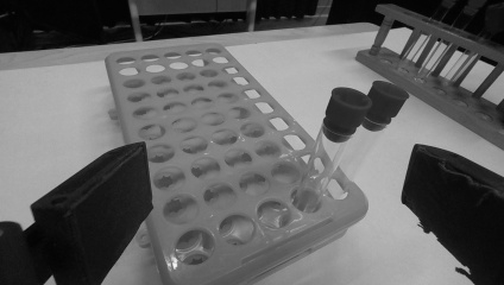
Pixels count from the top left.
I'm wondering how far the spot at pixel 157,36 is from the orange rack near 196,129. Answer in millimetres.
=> 1926
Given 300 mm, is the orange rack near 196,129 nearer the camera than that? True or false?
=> True
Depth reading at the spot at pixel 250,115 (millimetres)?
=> 208
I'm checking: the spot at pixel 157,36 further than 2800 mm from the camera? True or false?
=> False
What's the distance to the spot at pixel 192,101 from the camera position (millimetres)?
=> 213
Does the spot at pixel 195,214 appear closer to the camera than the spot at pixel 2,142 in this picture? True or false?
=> True
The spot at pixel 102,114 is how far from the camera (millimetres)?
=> 260
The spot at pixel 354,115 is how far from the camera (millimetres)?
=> 101
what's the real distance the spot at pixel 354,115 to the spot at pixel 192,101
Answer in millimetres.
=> 145
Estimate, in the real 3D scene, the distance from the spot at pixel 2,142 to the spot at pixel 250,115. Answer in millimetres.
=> 215
